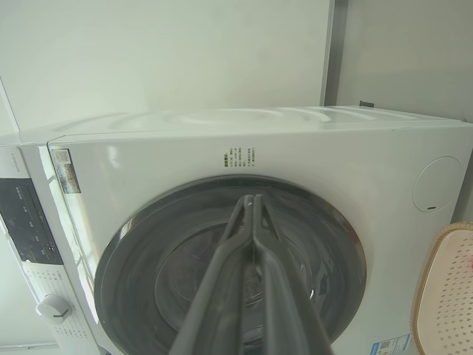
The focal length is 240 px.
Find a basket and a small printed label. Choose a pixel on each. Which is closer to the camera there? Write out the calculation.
Basket: at (455, 309), depth ~ 46.9 cm
Small printed label: at (238, 158), depth ~ 39.4 cm
Depths: 39.4 < 46.9
Closer to the camera: small printed label
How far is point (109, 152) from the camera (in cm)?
36.6
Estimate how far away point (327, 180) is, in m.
0.427
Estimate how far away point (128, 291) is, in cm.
44.2
